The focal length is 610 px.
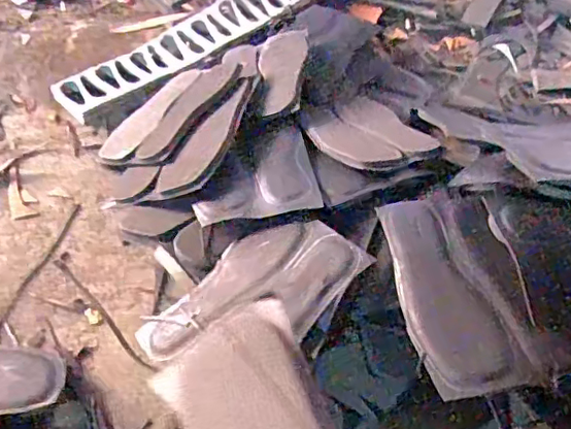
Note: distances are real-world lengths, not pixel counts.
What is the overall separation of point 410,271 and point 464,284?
63 millimetres

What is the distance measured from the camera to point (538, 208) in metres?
0.684

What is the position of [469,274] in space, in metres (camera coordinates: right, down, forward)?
(0.212, 0.069, 0.700)

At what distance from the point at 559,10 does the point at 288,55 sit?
0.602 meters

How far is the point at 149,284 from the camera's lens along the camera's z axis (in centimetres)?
81.0

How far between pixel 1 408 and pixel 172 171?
358mm

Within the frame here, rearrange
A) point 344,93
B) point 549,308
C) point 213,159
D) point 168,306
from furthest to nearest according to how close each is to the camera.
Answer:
point 344,93 > point 213,159 > point 168,306 > point 549,308

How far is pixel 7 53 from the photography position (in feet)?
3.650

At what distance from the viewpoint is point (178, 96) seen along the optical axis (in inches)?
38.40

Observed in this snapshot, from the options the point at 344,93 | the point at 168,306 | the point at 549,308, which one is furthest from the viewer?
the point at 344,93

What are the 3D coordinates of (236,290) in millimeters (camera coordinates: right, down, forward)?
(-59, 91, 733)

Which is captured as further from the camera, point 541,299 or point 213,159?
point 213,159

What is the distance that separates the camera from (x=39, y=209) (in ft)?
2.894

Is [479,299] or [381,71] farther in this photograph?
[381,71]

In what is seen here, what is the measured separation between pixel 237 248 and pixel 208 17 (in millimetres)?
536

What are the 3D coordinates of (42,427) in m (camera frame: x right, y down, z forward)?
(-0.259, 0.227, 0.650)

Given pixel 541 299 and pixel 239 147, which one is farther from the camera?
pixel 239 147

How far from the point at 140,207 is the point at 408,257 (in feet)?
1.148

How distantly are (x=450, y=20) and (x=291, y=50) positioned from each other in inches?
15.24

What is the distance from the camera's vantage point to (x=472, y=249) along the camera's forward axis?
2.315 feet

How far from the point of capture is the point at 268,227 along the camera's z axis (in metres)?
0.786

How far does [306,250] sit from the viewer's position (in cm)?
73.1

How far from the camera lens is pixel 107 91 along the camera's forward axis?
102.8cm
